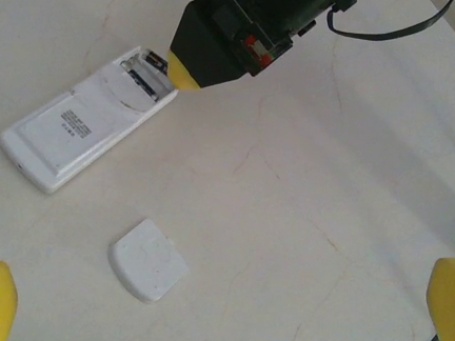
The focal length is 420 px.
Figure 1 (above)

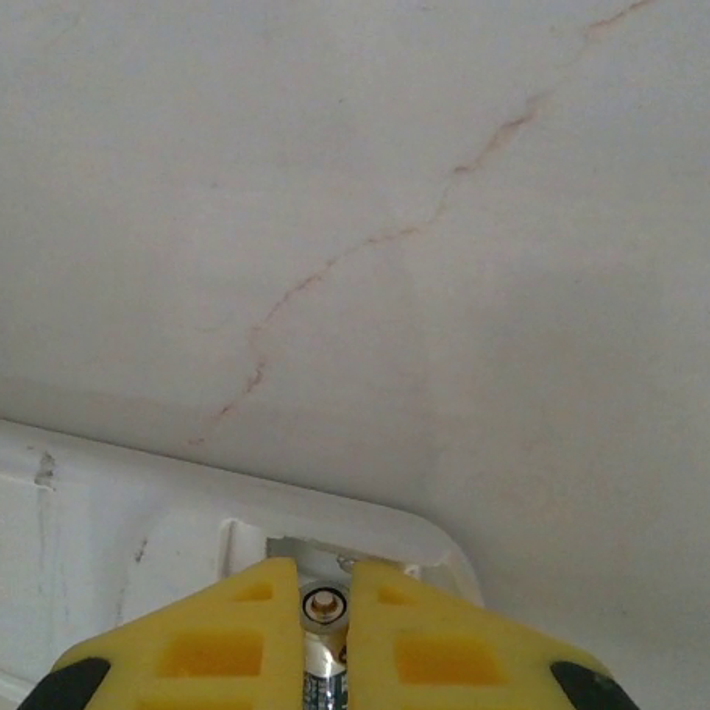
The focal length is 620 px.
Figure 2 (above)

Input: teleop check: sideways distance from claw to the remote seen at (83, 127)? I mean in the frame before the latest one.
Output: Left: 10.0 cm.
